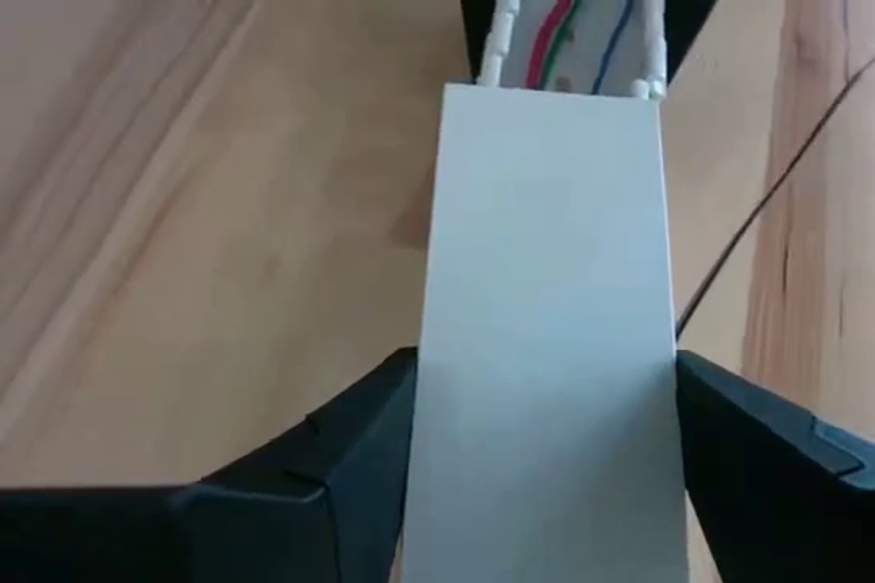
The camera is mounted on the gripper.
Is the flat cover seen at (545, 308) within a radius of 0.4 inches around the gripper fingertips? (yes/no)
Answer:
No.
